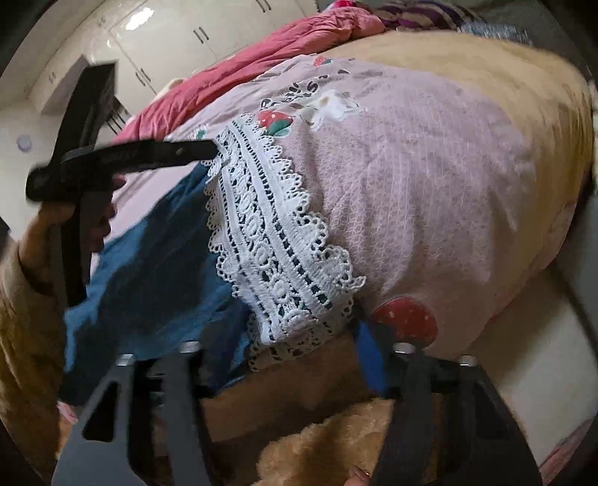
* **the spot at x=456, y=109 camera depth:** 12.4 cm.
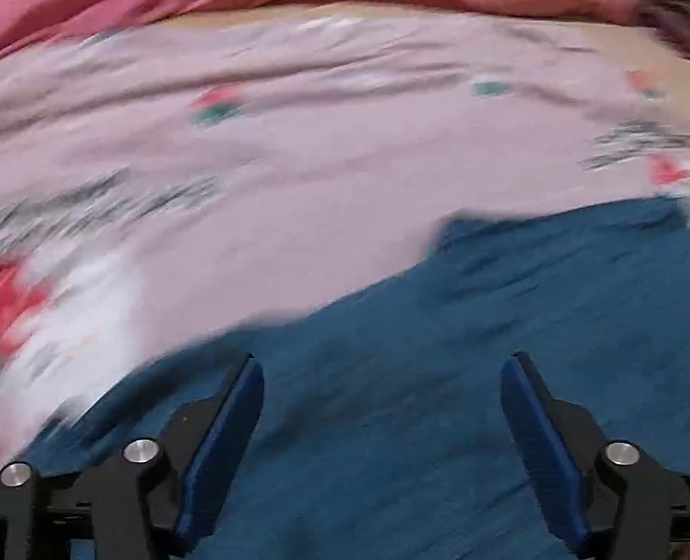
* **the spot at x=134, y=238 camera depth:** 28.8 cm.
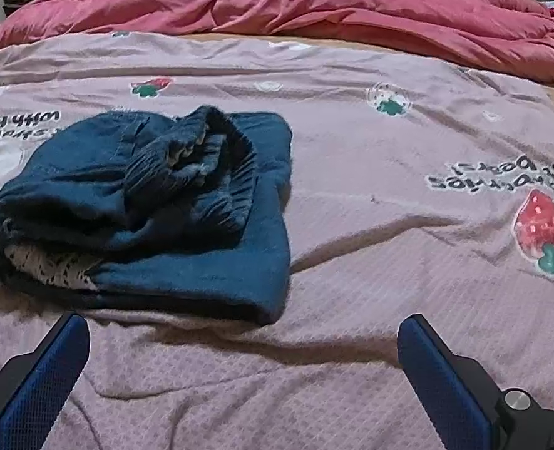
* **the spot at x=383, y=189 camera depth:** 30.5 cm.
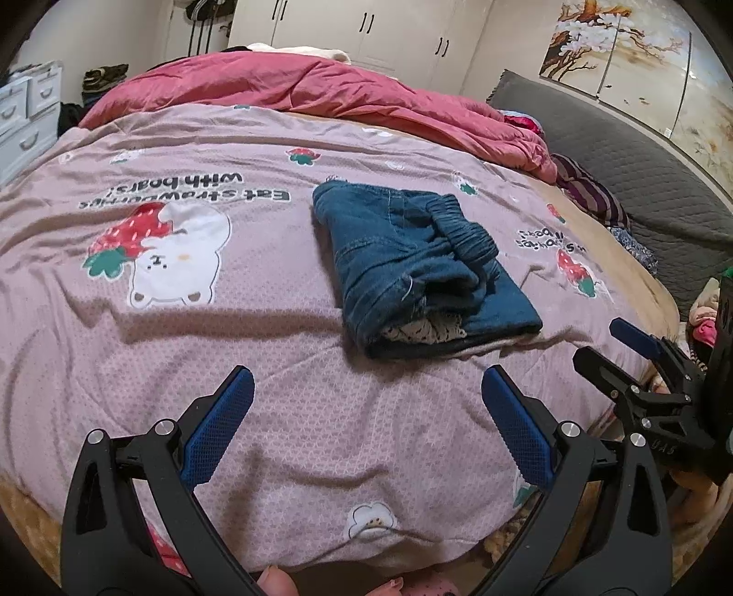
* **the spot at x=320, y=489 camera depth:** 12.2 cm.
